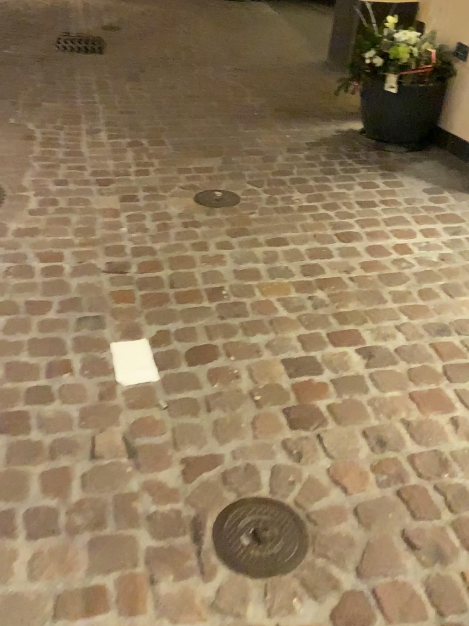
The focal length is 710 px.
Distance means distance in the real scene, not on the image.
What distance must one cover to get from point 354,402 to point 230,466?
0.41 meters

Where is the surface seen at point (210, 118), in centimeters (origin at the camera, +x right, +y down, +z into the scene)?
(-14, -113, 408)

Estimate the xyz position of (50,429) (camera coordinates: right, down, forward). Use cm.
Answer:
(-46, 29, 178)

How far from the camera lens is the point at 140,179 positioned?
3252mm

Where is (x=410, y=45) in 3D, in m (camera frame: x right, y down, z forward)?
(0.90, -1.36, 3.54)

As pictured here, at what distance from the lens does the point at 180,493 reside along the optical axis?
164 centimetres

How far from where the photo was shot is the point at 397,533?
5.10 feet

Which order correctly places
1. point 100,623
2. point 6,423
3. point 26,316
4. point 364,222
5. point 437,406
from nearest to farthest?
point 100,623
point 6,423
point 437,406
point 26,316
point 364,222

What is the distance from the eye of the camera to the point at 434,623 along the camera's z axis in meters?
1.38

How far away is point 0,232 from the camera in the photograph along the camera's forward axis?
2.69 m

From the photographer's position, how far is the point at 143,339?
2.14m

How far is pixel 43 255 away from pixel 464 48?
91.0 inches

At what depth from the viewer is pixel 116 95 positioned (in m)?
4.38

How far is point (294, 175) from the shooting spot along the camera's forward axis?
3.35 meters

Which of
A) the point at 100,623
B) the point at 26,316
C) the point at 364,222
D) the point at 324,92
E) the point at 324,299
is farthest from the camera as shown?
the point at 324,92

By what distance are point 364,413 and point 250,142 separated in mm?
2231

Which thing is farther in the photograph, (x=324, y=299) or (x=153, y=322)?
(x=324, y=299)

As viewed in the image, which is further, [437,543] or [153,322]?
[153,322]

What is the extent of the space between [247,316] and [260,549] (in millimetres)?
896

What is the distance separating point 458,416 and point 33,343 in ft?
3.97

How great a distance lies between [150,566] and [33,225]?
166cm

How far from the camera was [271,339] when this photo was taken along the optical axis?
2.16 meters
